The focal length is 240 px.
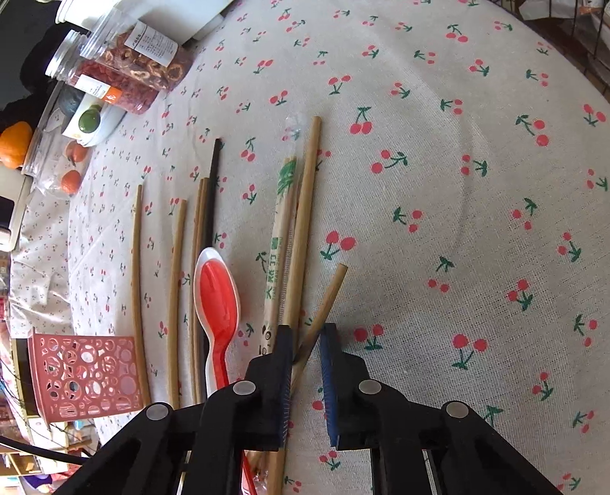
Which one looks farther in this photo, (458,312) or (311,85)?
(311,85)

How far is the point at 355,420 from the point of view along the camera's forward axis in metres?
0.069

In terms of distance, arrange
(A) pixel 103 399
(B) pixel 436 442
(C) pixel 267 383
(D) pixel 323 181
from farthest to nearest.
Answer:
1. (A) pixel 103 399
2. (D) pixel 323 181
3. (C) pixel 267 383
4. (B) pixel 436 442

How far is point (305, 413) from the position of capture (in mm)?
125

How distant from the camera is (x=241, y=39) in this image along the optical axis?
0.653 feet

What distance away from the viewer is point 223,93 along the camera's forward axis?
0.639 feet

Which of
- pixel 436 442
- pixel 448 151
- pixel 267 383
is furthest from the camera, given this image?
pixel 448 151

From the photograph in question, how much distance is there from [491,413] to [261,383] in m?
0.093

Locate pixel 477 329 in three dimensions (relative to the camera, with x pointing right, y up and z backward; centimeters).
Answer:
(6.8, -2.9, -9.2)

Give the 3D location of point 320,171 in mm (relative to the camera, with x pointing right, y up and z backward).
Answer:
(8, 44, -141)

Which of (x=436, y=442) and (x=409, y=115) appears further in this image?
(x=409, y=115)

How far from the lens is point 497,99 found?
95 millimetres

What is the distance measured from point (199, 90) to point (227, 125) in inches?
3.11

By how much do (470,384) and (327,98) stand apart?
0.164 metres

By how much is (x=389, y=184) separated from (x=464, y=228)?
40 millimetres

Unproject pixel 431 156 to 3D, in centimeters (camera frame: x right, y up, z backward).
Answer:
(5.7, 4.5, -11.2)

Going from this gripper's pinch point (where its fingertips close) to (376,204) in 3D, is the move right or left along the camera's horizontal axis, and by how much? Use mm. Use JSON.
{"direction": "right", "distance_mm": 31}

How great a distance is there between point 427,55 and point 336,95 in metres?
0.060

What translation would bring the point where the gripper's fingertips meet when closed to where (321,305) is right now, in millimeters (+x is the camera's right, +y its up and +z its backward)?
(6, 13, 1)

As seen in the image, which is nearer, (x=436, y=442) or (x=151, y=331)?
(x=436, y=442)

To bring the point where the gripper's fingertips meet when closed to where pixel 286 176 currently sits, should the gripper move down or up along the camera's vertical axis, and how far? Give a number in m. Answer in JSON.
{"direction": "up", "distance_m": 0.079}

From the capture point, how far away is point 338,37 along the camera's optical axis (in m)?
0.147

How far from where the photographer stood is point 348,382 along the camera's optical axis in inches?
3.30

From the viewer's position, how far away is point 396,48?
0.125 meters

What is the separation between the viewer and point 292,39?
6.58 inches

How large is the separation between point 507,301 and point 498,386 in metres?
0.035

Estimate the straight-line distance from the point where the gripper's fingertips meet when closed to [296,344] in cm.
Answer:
0.9
